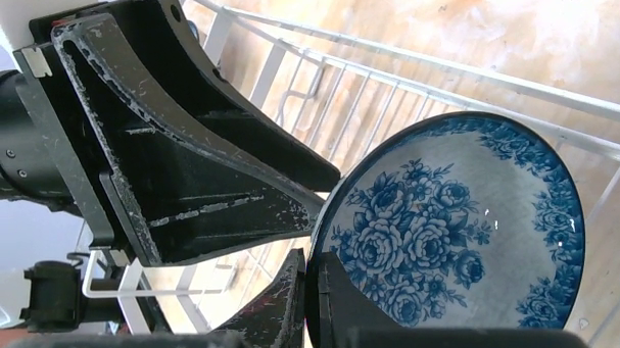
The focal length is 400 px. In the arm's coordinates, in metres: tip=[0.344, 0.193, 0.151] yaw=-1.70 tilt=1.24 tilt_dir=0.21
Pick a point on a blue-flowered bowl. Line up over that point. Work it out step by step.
Blue-flowered bowl: at (455, 226)
Going straight down, the gripper lands at: (471, 274)
Gap right in the image: about 0.033 m, ignoring height (the point only appears left of the landing spot because of the viewpoint)
Gap up in the image: about 0.014 m
Image right, in the arm's axes = (cos(yaw), sin(yaw)) = (cos(-1.70), sin(-1.70)) = (-0.129, -0.992)
Image up, in the arm's axes = (-sin(yaw), cos(yaw)) = (0.992, -0.129)
Move = gap right * image right + gap up * image up = 0.033 * (-0.129, -0.992) + 0.014 * (0.992, -0.129) = (0.010, -0.035) m
Target = tip + move = (0.344, 0.193) + (0.010, -0.035) = (0.354, 0.158) m
Length of the move = sqrt(0.010^2 + (-0.035)^2) = 0.036 m
Lined up already (within 0.02 m)? 0.036 >= 0.02, so no
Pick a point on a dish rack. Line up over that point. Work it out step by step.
Dish rack: at (325, 83)
Going straight down, the gripper lands at: (471, 274)
Gap right in the image: about -0.121 m
Gap up in the image: about 0.175 m
Image right, in the arm's axes = (cos(yaw), sin(yaw)) = (cos(-1.70), sin(-1.70)) = (-0.129, -0.992)
Image up, in the arm's axes = (-sin(yaw), cos(yaw)) = (0.992, -0.129)
Move = gap right * image right + gap up * image up = -0.121 * (-0.129, -0.992) + 0.175 * (0.992, -0.129) = (0.189, 0.097) m
Target = tip + move = (0.344, 0.193) + (0.189, 0.097) = (0.533, 0.290) m
Length of the move = sqrt(0.189^2 + 0.097^2) = 0.212 m
Lined up already (within 0.02 m)? 0.212 >= 0.02, so no
